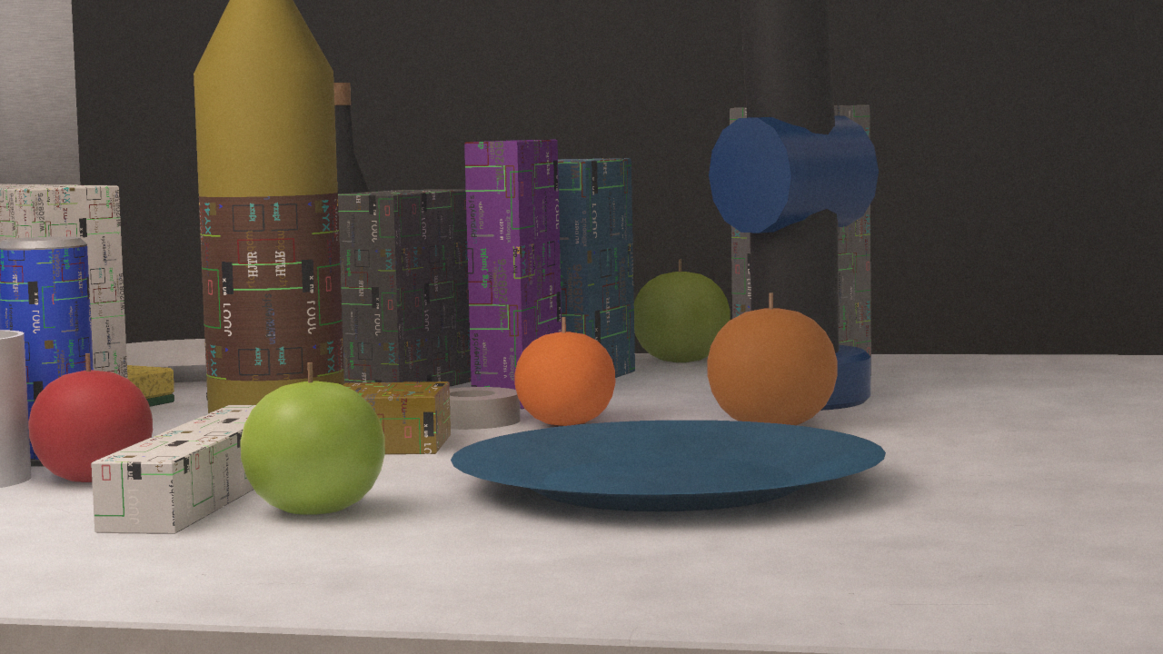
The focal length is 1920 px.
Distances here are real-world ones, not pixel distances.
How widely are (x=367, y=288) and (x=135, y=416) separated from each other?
1.158 ft

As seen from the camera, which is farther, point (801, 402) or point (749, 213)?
point (749, 213)

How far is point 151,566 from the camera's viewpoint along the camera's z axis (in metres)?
0.87

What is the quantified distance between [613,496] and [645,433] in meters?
0.19

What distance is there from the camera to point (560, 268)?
140.7 cm

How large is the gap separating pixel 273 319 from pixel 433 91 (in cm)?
64.2

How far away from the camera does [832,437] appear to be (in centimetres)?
108.4

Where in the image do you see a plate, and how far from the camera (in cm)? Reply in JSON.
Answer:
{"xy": [668, 462], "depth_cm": 108.4}

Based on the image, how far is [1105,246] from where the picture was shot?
1688mm

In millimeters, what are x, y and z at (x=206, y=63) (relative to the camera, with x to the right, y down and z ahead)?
(-234, -165, 1197)

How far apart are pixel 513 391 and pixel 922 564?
0.48m

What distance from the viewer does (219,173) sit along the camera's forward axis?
1.20 metres

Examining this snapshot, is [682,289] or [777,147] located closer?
[777,147]

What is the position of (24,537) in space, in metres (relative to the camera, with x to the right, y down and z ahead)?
(-0.272, 0.103, 0.940)

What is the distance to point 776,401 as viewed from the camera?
1.19 metres

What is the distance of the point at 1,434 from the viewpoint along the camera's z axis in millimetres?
1072

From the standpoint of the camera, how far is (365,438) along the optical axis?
3.151ft

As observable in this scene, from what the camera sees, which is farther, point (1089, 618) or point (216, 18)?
point (216, 18)
